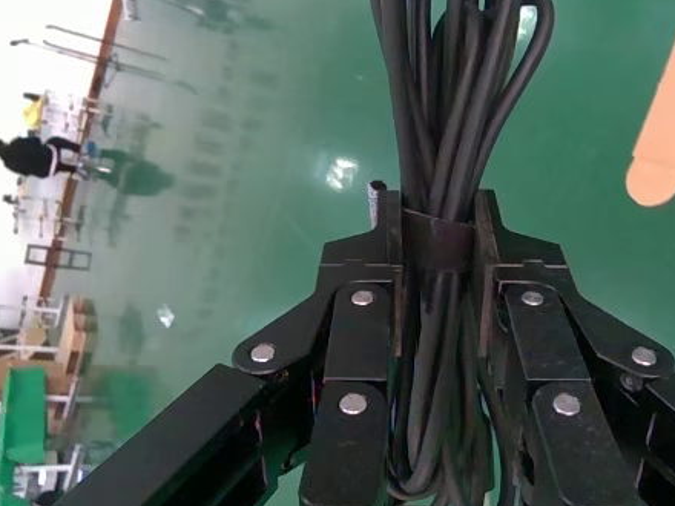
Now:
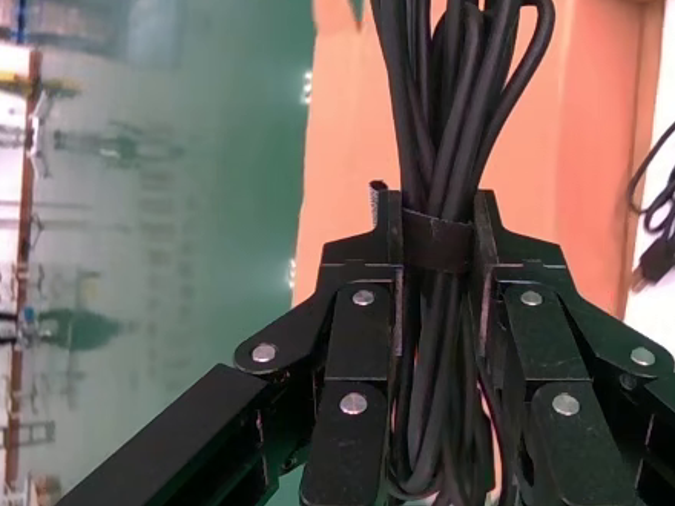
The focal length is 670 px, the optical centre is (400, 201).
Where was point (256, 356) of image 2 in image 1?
on the gripper
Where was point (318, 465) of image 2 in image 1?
on the gripper
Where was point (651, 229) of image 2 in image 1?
out of view
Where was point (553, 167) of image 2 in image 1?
out of view
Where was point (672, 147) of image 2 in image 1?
out of view
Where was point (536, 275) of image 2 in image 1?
on the gripper
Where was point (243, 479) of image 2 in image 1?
on the gripper
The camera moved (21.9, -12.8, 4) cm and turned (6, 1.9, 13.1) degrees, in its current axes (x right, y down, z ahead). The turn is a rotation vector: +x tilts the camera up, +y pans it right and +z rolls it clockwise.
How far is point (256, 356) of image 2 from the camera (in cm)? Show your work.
Same point in image 1: it moves with the camera, so can't triangulate
Depth: about 10.9 cm
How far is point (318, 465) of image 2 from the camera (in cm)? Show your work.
Same point in image 1: it moves with the camera, so can't triangulate
Depth: about 8.5 cm
